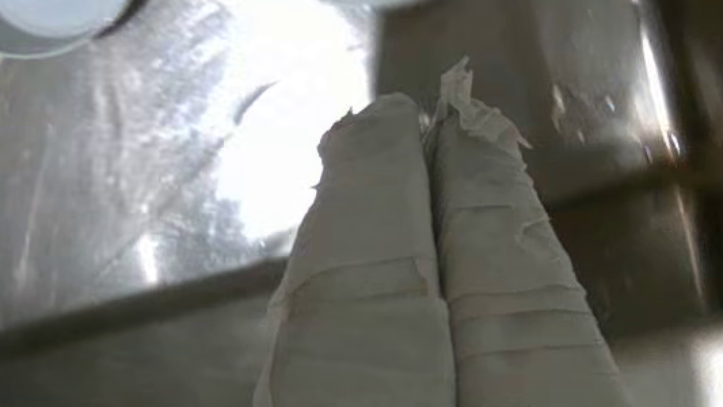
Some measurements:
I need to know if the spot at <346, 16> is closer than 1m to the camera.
yes
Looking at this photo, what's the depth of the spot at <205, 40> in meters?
about 0.463m
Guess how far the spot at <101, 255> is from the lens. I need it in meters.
about 0.479m
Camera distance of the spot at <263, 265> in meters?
about 0.474m
